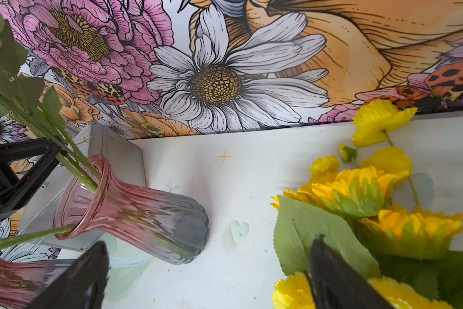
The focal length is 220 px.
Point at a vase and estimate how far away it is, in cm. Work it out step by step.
Location: (159, 220)
Opposite edges: (62, 193), (207, 225)
Apparent span = √((207 − 62)² + (225 − 193)²) = 148 px
Physical span ≈ 22.5 cm
Distance = focal length × physical span ÷ apparent span = 220 × 22.5 ÷ 148 = 33.4 cm
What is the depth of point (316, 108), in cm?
34.2
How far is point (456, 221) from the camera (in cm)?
17.5
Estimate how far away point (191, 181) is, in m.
0.47
